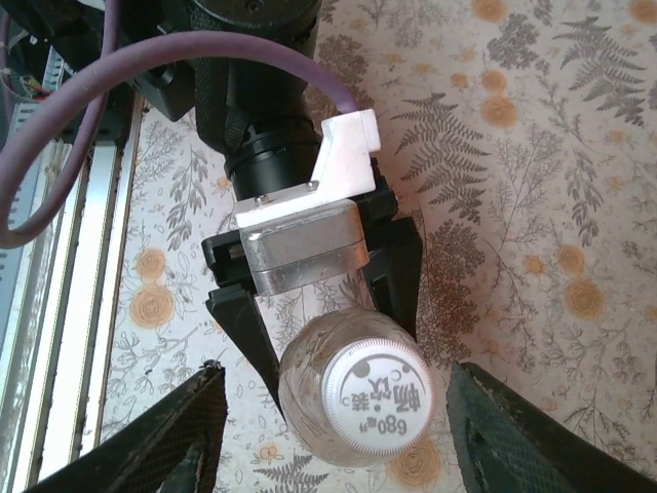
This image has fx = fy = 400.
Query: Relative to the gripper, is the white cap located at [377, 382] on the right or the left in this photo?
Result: Right.
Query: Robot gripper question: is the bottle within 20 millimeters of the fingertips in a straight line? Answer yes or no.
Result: Yes.
